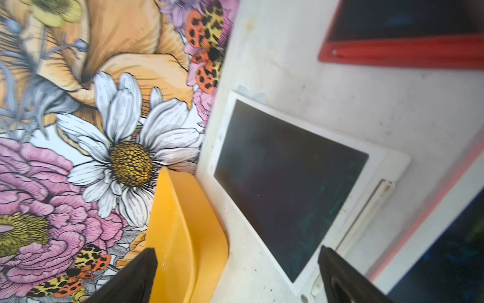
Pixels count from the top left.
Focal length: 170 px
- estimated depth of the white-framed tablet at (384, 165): 0.13 m
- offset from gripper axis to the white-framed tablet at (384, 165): right: 0.11 m; up: 0.03 m
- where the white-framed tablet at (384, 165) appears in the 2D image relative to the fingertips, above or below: above
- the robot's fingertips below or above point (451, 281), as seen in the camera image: above
